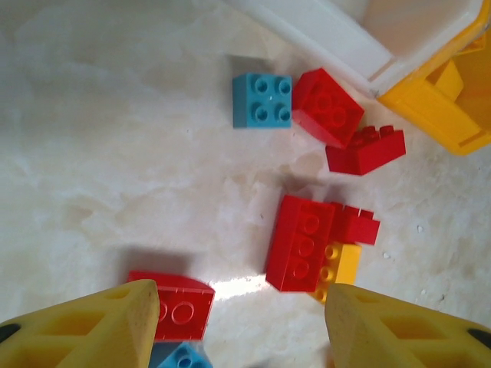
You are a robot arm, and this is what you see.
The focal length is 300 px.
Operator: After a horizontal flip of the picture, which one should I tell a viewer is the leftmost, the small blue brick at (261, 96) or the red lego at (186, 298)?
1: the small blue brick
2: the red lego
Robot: 1: the small blue brick
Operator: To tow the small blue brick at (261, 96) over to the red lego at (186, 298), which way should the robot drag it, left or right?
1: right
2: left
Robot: 2: left
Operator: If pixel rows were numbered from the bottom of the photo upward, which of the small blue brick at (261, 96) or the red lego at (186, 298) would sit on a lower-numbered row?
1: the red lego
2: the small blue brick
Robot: 1: the red lego
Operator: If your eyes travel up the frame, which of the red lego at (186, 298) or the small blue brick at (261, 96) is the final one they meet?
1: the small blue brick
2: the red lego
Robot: 1: the small blue brick
